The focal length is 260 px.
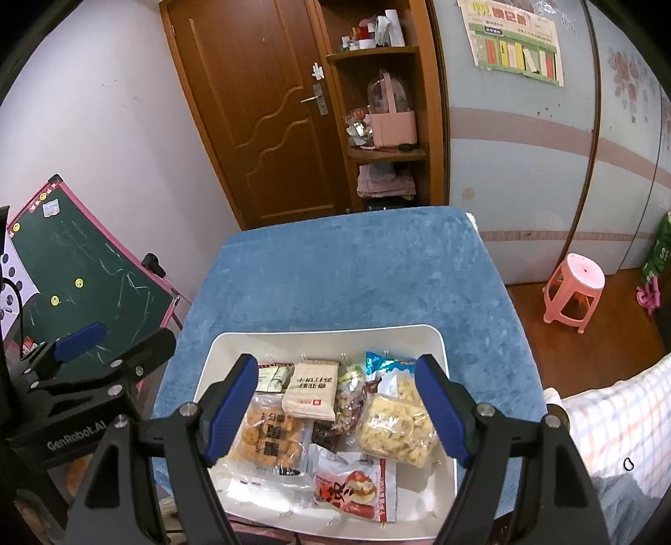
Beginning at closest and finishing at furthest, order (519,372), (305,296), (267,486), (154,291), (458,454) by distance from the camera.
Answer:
(458,454) < (267,486) < (519,372) < (305,296) < (154,291)

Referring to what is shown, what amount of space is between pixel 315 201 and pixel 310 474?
160.8cm

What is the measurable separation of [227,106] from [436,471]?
1761 millimetres

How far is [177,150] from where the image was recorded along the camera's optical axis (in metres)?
1.08

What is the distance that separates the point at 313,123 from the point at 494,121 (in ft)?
3.23

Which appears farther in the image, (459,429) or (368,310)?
(368,310)

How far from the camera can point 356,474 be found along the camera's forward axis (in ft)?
0.71

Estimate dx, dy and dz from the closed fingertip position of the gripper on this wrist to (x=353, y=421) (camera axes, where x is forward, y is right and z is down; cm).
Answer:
(13.4, 1.8, 11.5)

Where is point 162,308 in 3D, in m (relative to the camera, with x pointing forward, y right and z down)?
(0.727, -0.589, 0.070)

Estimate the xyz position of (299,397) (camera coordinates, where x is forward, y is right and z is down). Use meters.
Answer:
(0.271, -0.042, 0.124)

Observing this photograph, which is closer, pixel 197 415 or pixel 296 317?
pixel 197 415

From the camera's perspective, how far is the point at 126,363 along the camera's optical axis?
3.44 inches

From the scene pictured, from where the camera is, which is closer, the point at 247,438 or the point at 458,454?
the point at 458,454

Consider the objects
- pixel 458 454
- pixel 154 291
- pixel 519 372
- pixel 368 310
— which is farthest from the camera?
pixel 154 291

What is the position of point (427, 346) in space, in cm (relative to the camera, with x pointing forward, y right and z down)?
(30.6, 11.6, 7.3)

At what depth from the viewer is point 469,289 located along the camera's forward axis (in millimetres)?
415

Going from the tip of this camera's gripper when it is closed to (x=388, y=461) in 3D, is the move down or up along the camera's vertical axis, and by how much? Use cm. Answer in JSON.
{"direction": "down", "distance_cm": 14.3}

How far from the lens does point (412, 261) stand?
492 mm

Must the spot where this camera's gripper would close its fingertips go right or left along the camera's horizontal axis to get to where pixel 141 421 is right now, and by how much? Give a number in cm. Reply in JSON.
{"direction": "left", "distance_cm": 7.2}

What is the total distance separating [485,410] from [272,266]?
0.54m

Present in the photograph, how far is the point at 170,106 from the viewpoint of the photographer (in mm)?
944

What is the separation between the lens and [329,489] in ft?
0.70

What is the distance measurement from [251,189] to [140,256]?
0.90m

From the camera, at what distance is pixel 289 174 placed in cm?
148.7

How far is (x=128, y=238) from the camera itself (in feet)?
2.74

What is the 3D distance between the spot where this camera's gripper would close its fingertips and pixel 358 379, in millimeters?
214

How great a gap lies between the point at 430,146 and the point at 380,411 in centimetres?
81.4
